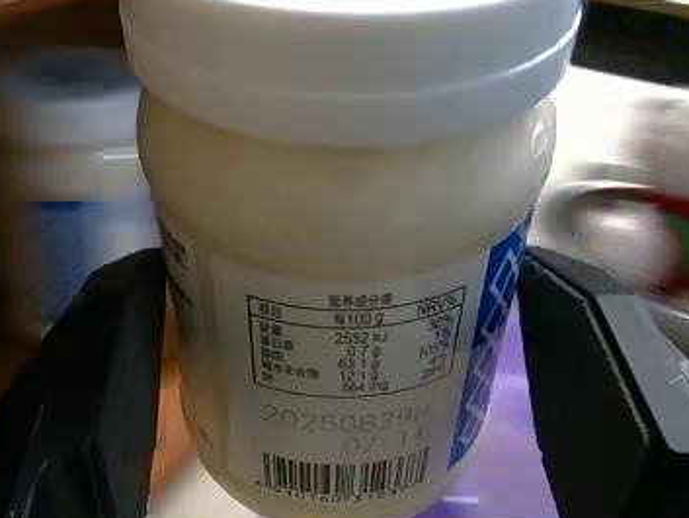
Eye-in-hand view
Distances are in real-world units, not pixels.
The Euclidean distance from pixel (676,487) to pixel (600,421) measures 12 mm.
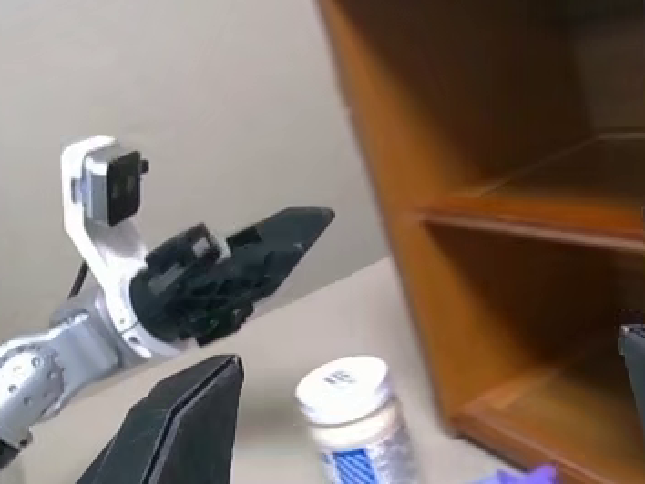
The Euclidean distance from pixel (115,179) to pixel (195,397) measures 282 mm.
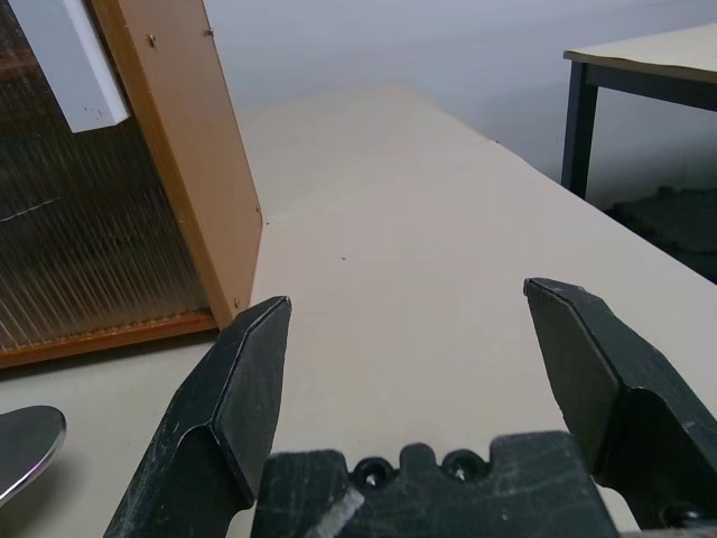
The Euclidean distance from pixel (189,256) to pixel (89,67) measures 89 mm.
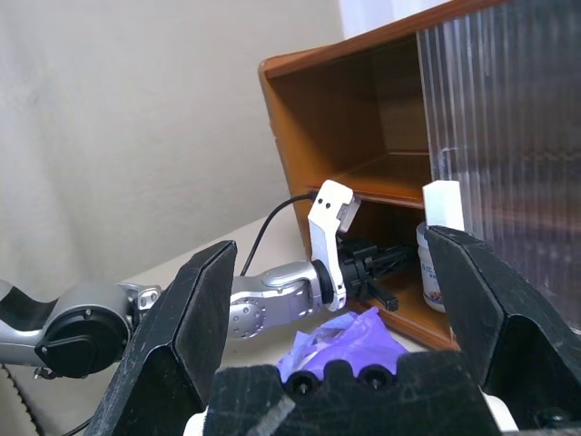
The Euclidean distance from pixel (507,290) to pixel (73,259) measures 740 mm.
